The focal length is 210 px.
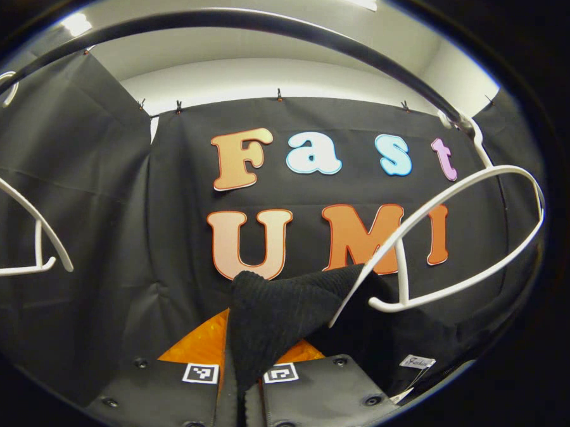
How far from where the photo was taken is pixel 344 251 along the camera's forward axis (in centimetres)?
75.1

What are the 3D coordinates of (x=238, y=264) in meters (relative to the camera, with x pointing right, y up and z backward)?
(-0.177, -0.227, -0.757)

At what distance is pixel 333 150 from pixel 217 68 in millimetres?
1610

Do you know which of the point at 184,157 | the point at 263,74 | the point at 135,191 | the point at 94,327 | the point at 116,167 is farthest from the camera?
the point at 263,74

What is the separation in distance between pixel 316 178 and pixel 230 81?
4.401ft

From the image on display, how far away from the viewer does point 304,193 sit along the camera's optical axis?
0.821m

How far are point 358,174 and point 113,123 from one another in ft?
3.620

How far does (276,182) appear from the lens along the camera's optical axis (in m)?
0.835

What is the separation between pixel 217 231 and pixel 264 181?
305mm

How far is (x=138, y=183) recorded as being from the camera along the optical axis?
72.0 centimetres

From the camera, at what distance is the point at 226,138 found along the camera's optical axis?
2.849 feet

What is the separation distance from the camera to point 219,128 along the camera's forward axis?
0.891 meters

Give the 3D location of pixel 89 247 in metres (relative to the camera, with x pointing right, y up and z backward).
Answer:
(-0.611, -0.128, -0.410)

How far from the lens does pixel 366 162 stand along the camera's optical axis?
2.817ft

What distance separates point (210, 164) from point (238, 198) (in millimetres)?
232

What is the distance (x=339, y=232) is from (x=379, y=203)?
0.233m

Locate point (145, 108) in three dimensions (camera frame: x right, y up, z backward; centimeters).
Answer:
(-80.3, 75.8, -86.3)

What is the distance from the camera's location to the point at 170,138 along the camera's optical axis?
33.91 inches

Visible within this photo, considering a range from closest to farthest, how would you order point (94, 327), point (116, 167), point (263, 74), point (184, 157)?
point (94, 327) < point (116, 167) < point (184, 157) < point (263, 74)

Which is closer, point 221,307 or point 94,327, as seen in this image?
point 94,327

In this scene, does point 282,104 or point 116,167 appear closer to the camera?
point 116,167

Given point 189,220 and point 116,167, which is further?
point 189,220

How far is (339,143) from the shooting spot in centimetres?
89.5
